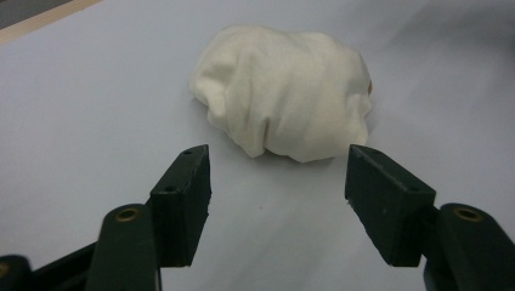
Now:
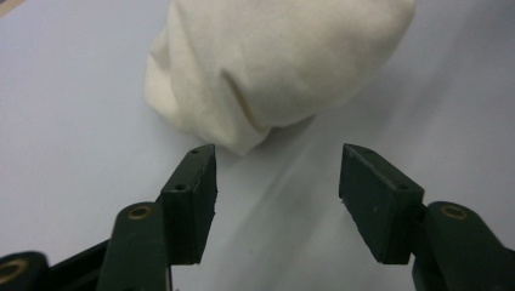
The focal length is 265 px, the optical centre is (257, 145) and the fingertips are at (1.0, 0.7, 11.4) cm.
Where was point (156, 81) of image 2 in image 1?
[204, 83]
